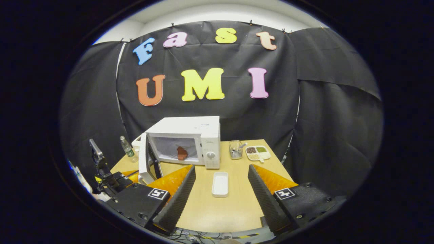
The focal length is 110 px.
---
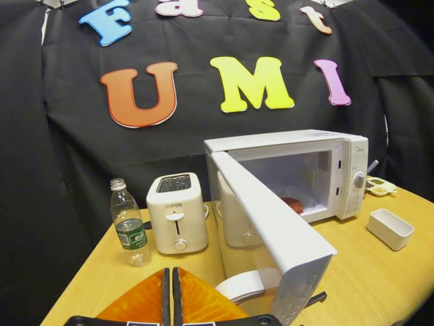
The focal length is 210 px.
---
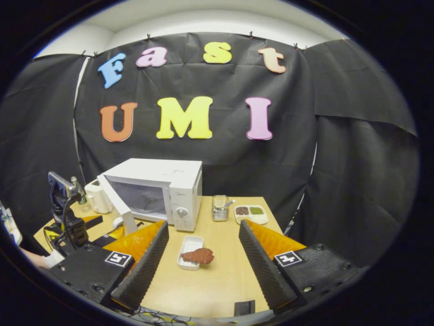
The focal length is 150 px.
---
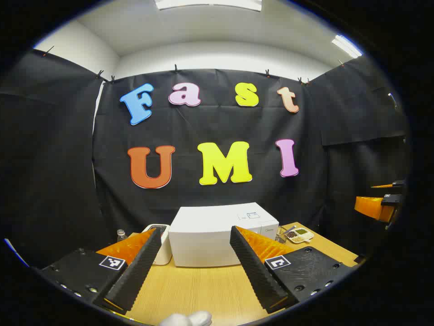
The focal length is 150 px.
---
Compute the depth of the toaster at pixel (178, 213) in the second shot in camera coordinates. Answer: 37.6 cm
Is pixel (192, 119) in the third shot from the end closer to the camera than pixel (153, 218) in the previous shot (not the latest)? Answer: no
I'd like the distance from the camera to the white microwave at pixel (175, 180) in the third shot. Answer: 48.9 cm
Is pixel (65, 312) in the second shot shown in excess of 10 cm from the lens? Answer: yes
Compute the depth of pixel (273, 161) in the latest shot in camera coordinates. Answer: 91.4 cm
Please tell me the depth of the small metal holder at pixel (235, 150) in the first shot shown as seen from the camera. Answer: 64.6 cm
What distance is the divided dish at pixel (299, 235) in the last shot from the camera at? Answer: 59.6 cm
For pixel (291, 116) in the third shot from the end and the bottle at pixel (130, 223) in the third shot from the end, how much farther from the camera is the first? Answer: 50.8 cm
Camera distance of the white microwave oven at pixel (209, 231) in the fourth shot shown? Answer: 41.1 cm
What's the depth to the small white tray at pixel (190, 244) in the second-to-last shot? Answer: 44.5 cm
